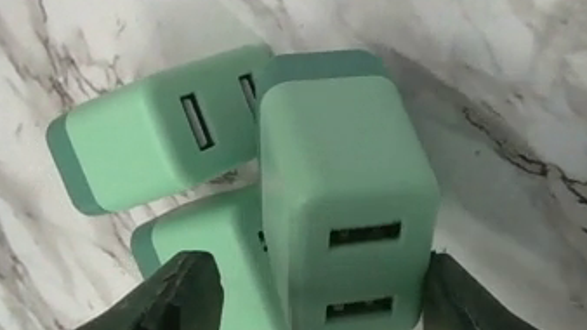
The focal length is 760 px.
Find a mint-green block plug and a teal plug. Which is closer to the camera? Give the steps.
Mint-green block plug: pixel (348, 181), depth ≈ 12.4 cm
Teal plug: pixel (153, 138), depth ≈ 15.8 cm
Comparison: 12.4 < 15.8
Answer: mint-green block plug
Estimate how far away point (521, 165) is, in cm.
15.1
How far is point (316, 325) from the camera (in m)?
0.14
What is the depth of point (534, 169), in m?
0.15
